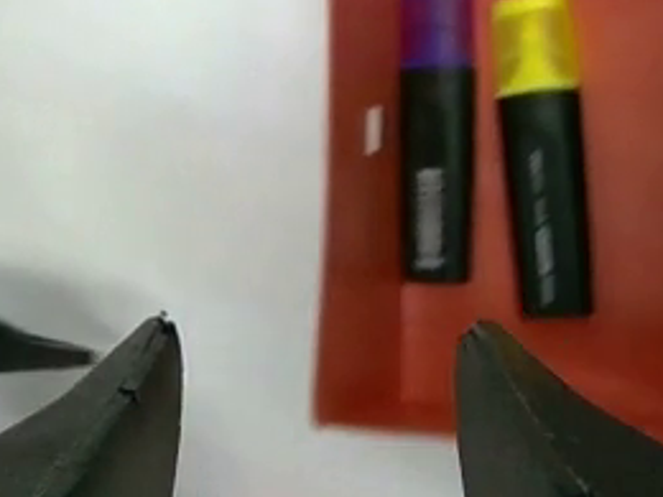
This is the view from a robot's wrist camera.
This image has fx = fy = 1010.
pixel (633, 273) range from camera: 0.317 m
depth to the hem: no hem visible
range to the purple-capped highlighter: 0.331 m
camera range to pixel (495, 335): 0.136 m
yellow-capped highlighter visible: yes
